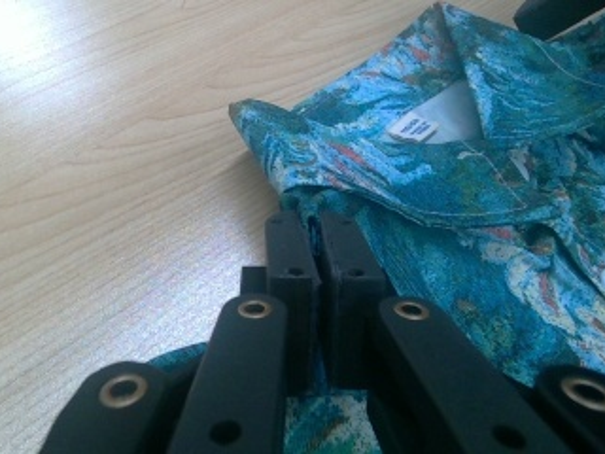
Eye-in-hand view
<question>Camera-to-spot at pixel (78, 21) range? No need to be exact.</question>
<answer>The photo places the spot at pixel (78, 21) at a depth of 18 cm.</answer>
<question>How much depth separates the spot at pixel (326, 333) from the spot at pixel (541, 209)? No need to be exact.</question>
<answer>From the viewpoint, the spot at pixel (541, 209) is farther than the spot at pixel (326, 333) by approximately 5 cm.</answer>
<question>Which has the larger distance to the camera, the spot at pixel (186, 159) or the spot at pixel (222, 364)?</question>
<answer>Of the spot at pixel (186, 159) and the spot at pixel (222, 364), the more remote from the camera is the spot at pixel (186, 159).</answer>
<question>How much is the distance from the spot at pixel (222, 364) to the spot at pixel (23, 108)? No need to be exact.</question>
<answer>The actual distance between the spot at pixel (222, 364) and the spot at pixel (23, 108) is close to 15 cm.</answer>
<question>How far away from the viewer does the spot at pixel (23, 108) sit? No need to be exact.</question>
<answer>The estimated depth of the spot at pixel (23, 108) from the camera is 15 cm.</answer>
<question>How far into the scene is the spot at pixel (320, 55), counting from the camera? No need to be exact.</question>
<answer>The camera is separated from the spot at pixel (320, 55) by 19 cm.</answer>
